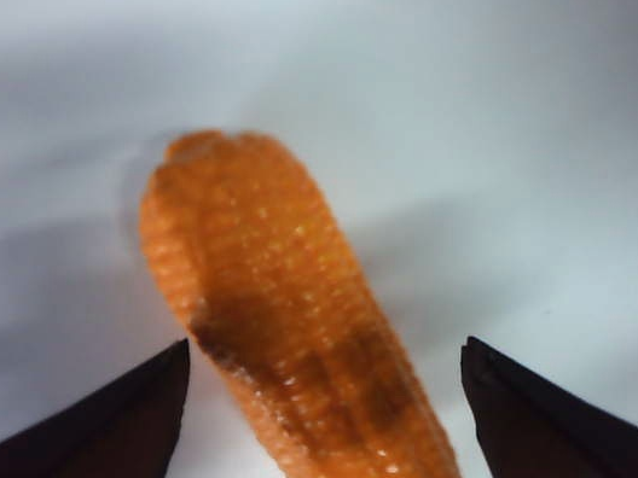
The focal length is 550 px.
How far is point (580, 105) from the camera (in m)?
0.210
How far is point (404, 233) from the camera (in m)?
0.188
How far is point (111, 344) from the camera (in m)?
0.168
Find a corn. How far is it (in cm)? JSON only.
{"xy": [295, 344], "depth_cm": 13.2}
